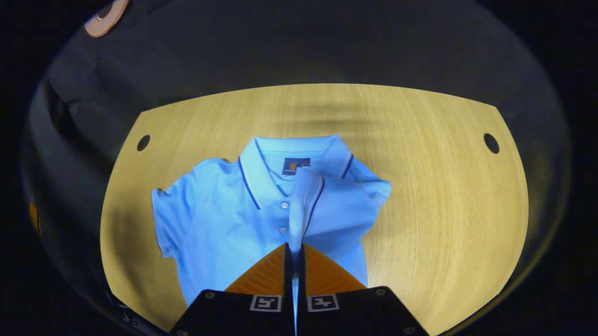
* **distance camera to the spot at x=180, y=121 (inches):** 14.8
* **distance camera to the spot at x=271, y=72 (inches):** 13.0
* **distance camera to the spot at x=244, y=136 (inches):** 12.7
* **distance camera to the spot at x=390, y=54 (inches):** 9.6
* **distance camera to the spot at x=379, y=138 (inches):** 11.3
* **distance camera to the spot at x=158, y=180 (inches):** 12.0
